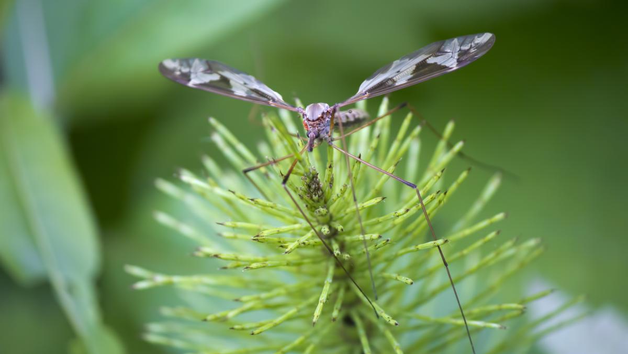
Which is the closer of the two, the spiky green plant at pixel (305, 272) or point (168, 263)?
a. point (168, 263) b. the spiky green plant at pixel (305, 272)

b.

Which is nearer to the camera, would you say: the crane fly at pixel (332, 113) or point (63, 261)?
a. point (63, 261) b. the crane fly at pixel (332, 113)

b.

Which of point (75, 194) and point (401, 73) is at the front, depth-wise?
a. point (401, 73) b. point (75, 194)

a.

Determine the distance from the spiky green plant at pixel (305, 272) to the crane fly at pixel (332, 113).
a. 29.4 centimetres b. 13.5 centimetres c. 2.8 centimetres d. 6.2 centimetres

c.

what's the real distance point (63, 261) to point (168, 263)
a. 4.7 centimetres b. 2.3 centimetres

b.

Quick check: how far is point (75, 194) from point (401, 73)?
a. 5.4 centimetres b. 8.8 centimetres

b.

